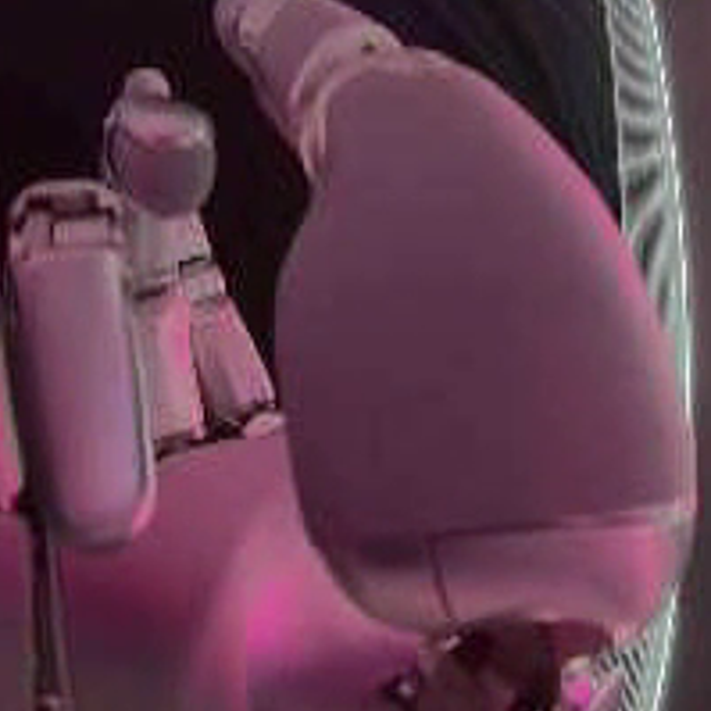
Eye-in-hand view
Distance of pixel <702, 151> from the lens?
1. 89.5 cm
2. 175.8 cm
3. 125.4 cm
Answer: 2
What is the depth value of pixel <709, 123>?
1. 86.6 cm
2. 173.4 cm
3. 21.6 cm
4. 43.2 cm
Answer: 2
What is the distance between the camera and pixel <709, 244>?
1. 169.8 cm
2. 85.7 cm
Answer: 1
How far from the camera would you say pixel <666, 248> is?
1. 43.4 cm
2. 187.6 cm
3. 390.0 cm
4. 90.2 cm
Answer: 2
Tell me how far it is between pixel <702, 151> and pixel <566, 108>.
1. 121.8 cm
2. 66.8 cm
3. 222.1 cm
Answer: 2
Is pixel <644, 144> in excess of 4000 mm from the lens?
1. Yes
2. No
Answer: 2
